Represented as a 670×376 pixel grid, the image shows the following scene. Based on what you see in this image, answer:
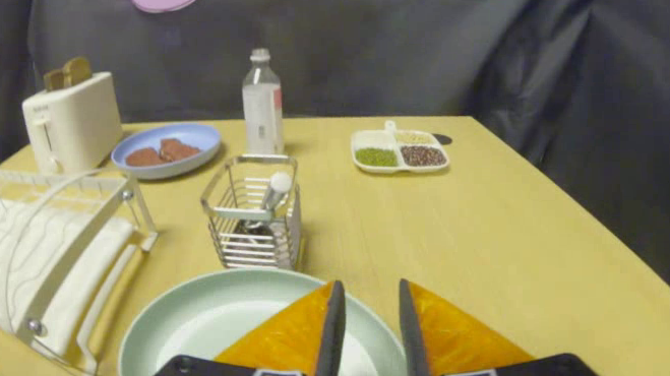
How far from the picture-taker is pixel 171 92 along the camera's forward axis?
0.80 metres

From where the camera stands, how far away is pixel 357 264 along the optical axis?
0.34 metres

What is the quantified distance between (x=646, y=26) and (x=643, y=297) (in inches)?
34.18

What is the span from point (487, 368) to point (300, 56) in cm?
81.3

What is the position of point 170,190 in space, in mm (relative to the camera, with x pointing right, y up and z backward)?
(-257, -10, -475)

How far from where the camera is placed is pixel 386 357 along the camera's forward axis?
209 mm

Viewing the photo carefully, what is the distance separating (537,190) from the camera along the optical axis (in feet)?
1.43

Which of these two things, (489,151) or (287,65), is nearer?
(489,151)

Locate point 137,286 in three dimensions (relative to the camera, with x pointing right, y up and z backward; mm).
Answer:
(-220, -127, -305)

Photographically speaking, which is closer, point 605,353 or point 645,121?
point 605,353

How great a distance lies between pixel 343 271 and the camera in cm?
33.3

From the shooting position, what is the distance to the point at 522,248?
0.33m

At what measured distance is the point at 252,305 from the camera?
26.5 cm

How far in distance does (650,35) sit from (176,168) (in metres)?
1.18

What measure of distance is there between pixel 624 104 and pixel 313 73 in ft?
2.84

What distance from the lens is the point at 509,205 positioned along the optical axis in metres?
0.41

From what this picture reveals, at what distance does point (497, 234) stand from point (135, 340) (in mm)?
393

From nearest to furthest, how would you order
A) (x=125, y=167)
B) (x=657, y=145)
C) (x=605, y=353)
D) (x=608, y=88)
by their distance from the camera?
(x=605, y=353) → (x=125, y=167) → (x=657, y=145) → (x=608, y=88)

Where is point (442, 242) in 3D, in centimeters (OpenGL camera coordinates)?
(12.0, -7.3, -36.1)

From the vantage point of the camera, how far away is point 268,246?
0.30 metres

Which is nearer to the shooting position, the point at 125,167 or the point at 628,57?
the point at 125,167

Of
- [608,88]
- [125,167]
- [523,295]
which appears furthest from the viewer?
[608,88]

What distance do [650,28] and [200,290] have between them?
1144mm
